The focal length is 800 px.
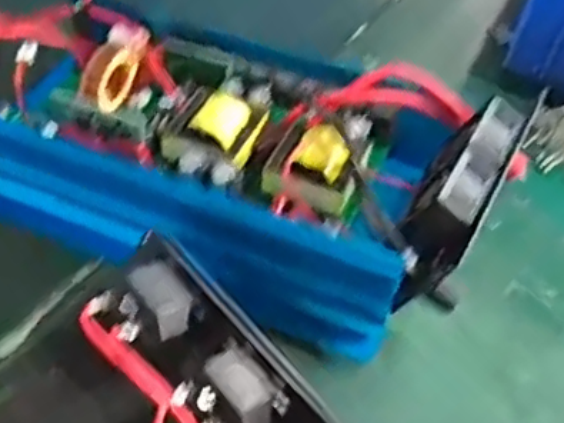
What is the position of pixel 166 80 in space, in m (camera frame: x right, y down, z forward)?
(-0.069, -0.078, 0.473)

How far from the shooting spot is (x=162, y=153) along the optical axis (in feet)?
1.418

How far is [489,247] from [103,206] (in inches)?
8.35

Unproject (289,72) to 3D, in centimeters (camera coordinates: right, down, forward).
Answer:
(0.3, -8.2, 47.9)

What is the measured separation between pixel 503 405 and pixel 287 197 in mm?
144

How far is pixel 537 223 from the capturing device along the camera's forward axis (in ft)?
1.597

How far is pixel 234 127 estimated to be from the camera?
1.400 ft

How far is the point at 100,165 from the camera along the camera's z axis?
1.328 feet

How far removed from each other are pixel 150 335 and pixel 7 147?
15.0 cm

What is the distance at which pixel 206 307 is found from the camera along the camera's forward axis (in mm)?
354

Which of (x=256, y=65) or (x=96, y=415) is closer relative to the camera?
(x=96, y=415)

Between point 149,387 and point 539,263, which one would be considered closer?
point 149,387

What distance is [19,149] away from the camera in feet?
1.364

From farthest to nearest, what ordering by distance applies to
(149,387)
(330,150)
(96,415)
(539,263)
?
(539,263) → (330,150) → (96,415) → (149,387)

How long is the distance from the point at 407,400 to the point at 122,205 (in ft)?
0.568

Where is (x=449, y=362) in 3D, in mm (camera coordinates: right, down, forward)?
(83, 76, 410)

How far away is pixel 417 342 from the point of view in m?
0.418

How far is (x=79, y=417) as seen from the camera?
35.6cm

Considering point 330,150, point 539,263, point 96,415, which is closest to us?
point 96,415

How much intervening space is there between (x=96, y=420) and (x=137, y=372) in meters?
0.067

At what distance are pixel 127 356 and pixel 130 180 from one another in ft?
0.396

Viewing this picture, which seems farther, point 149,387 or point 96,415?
point 96,415

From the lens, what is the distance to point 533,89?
0.576 meters
